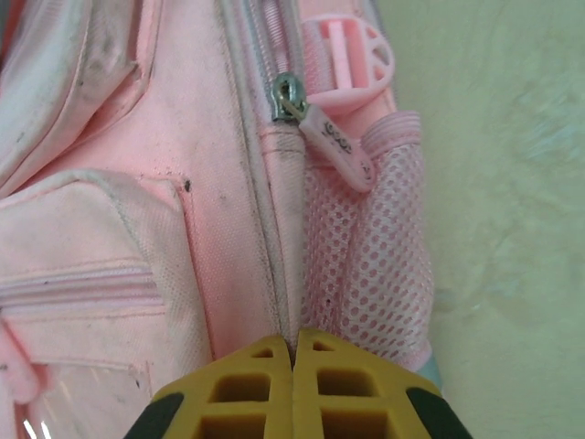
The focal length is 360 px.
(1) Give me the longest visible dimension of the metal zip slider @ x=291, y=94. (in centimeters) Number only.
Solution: 1.3
